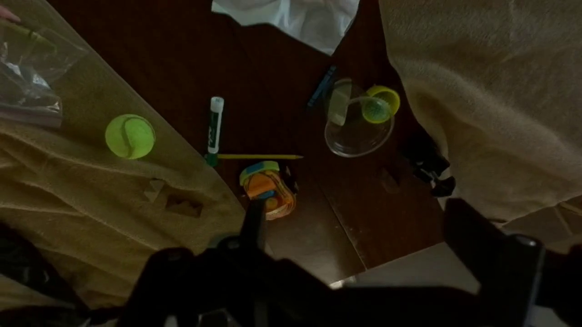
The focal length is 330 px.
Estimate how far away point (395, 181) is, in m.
0.66
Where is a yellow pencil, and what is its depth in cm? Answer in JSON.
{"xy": [283, 157], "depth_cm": 59.2}
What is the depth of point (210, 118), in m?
0.50
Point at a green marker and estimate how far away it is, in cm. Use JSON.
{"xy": [217, 101], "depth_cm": 49.0}
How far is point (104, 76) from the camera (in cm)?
44.5
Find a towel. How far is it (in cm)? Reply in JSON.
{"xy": [75, 205], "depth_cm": 54.8}
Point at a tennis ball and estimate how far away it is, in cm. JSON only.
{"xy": [130, 133], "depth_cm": 44.9}
